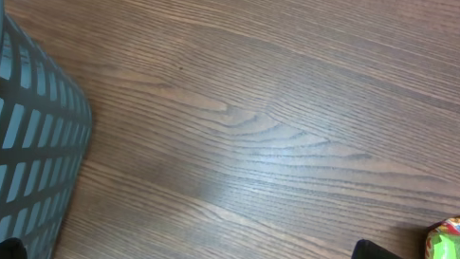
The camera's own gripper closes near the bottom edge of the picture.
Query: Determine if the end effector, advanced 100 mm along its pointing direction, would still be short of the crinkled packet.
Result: yes
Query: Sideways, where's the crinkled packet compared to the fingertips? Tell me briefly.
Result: That's 321 mm to the right.
